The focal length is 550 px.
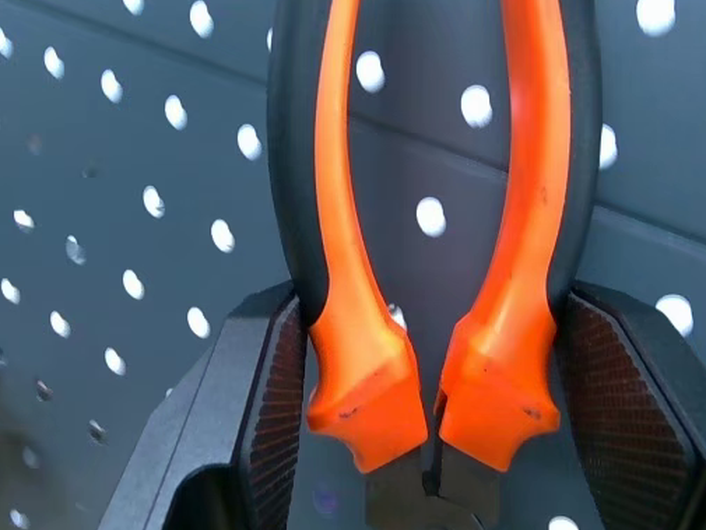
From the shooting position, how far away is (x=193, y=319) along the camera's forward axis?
0.14 meters

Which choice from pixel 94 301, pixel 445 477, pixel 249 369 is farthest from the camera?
pixel 94 301

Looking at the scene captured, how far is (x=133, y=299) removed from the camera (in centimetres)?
14.8

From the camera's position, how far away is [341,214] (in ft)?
0.28

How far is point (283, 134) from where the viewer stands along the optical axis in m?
0.08

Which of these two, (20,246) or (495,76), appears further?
(20,246)

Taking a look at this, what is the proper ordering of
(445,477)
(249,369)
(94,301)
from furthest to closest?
(94,301), (445,477), (249,369)

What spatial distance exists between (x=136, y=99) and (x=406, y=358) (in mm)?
102

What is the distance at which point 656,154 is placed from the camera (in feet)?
0.32

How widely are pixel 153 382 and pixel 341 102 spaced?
0.10m

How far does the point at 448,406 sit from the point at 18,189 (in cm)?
14.2

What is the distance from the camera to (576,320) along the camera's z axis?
88 mm

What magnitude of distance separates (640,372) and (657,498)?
1.5cm

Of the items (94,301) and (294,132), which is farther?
(94,301)

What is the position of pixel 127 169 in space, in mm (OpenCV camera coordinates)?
(-59, -25, 145)

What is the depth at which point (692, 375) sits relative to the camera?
67 mm

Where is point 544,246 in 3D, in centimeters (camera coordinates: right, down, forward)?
(3.0, -0.3, 8.6)

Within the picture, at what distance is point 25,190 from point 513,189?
141 mm

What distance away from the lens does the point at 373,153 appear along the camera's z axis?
0.396 feet

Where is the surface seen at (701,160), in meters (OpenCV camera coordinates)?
(0.063, -0.019, 0.096)

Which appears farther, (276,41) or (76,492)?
(76,492)

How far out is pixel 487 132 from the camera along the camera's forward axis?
0.11 metres

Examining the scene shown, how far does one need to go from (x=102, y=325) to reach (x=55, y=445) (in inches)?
1.74
